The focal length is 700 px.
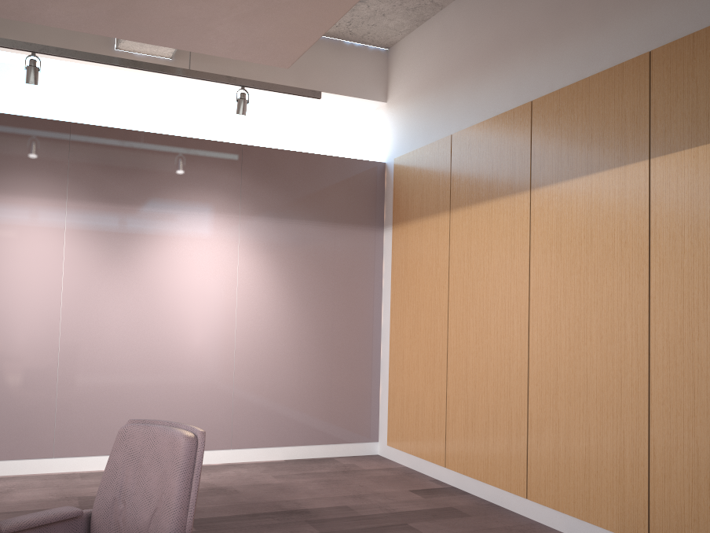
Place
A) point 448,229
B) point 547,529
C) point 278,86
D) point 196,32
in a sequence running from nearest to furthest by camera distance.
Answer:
point 196,32 < point 547,529 < point 278,86 < point 448,229

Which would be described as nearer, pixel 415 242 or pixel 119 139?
pixel 119 139

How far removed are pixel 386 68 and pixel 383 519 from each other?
15.3 feet

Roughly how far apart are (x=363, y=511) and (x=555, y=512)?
133cm

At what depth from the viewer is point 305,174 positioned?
6983mm

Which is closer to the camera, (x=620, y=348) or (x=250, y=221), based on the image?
(x=620, y=348)

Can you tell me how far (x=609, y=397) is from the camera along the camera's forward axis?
437 cm

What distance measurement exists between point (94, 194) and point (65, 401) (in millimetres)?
1819

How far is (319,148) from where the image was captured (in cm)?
742

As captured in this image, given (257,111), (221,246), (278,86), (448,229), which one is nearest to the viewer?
(278,86)

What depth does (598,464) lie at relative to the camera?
14.5 feet

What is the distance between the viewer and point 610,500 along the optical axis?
4.31 metres

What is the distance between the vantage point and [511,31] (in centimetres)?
552

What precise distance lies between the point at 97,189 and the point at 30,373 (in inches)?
66.4

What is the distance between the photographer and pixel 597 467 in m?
4.43

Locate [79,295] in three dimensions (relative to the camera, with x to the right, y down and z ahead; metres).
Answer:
(-2.41, 0.26, 6.02)

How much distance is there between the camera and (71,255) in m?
6.02

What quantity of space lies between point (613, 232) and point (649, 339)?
0.72 m

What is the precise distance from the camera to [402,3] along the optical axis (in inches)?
252

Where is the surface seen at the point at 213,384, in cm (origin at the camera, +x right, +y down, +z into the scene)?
(-133, 111, 647)

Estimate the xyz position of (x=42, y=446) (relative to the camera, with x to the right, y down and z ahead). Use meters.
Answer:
(-2.66, 1.52, 5.82)

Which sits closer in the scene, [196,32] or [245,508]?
[196,32]

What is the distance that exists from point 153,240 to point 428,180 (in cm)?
260
